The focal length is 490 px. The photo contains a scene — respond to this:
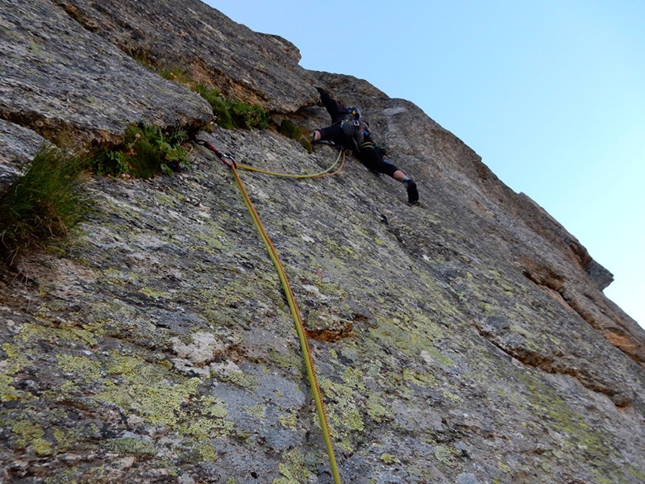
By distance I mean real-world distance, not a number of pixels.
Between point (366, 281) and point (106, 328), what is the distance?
9.25ft

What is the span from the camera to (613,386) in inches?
233

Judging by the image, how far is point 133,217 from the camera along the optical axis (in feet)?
11.6

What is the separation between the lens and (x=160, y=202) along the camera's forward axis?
394 centimetres

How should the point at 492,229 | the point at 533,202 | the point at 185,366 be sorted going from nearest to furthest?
the point at 185,366, the point at 492,229, the point at 533,202

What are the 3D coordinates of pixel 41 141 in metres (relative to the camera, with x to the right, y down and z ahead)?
(-1.76, -0.63, 3.05)

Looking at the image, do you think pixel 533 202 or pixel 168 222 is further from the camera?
pixel 533 202

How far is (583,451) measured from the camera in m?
4.24

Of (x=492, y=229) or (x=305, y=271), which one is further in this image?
(x=492, y=229)

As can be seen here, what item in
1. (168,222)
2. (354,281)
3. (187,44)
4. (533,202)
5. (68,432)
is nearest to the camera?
(68,432)

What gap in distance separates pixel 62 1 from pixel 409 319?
5.28 meters

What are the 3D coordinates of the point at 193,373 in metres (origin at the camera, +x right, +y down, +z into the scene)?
(-0.69, 0.70, 2.60)

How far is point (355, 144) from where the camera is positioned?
28.8 ft

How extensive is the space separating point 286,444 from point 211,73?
6.01 meters

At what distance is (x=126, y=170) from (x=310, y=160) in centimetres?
377

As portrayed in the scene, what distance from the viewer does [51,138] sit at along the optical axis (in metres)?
3.41

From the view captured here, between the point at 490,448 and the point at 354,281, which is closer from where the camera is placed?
the point at 490,448

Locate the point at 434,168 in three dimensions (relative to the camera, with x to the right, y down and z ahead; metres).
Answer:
(2.40, -1.59, 10.48)

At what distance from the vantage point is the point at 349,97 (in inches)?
523

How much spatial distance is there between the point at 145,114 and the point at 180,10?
4469 mm

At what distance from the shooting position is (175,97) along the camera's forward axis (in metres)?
5.29

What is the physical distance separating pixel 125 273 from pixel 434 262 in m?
4.63

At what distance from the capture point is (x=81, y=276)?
106 inches
